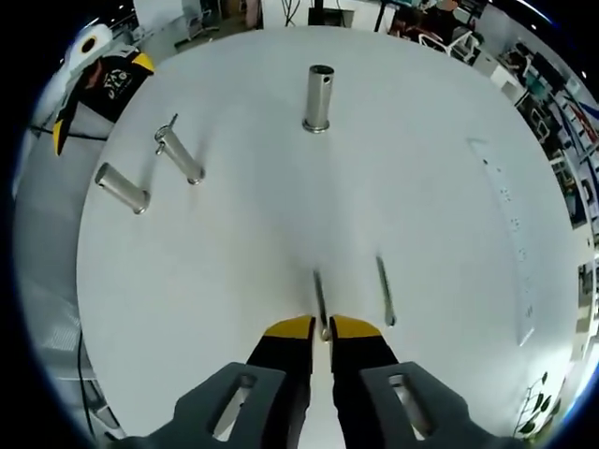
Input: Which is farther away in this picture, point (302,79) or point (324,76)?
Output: Point (302,79).
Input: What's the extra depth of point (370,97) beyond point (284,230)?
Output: 56mm.
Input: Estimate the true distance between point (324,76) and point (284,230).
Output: 126mm.
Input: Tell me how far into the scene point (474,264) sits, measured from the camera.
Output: 147mm.
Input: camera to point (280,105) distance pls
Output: 191mm.
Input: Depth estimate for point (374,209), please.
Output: 157mm.
